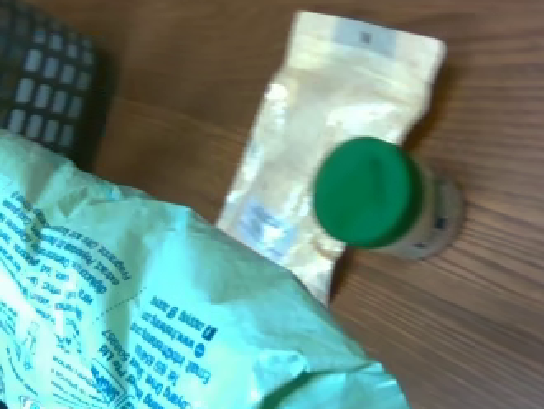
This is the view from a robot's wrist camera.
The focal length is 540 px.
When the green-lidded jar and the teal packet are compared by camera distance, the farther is the green-lidded jar.
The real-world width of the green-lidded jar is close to 57mm.
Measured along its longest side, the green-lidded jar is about 97mm.
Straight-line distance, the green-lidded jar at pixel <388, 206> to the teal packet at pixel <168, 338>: 250mm.
